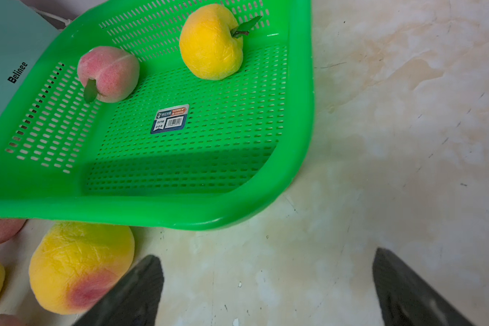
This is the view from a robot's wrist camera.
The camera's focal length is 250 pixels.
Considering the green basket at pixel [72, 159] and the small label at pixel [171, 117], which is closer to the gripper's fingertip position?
The small label
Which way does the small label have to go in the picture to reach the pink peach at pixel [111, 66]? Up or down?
Up
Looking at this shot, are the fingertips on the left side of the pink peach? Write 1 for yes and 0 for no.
0
